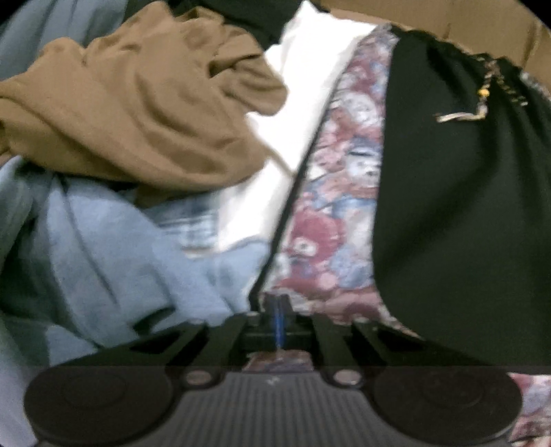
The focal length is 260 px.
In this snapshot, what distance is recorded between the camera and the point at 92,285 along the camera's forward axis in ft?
0.381

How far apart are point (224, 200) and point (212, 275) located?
68 millimetres

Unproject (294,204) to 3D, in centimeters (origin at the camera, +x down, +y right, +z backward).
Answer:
(-2.4, 1.4, -17.4)

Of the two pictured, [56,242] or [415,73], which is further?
[415,73]

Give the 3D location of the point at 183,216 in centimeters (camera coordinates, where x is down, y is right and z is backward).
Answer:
(-1.6, -6.3, -17.0)

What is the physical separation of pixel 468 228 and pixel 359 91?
164 millimetres

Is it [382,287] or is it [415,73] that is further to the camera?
[415,73]

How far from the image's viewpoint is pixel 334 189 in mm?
176

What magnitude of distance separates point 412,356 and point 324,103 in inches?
9.24

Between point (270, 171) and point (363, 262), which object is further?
point (270, 171)

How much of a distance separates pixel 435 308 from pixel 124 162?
206mm

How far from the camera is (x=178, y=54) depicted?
155mm

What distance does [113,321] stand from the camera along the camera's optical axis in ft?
0.382

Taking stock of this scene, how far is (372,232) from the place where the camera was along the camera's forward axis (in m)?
0.162

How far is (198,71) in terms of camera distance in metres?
0.169

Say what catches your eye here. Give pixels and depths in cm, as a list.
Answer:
- rumpled brown knit garment (137,109): 14.3 cm
- crumpled light-blue fleece garment (114,258): 12.8 cm
- teddy-bear-print blanket (330,220): 16.7 cm
- white sheet (309,89): 23.0 cm

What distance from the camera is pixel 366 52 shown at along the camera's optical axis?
22.1 cm

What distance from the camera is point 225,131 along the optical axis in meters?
0.164
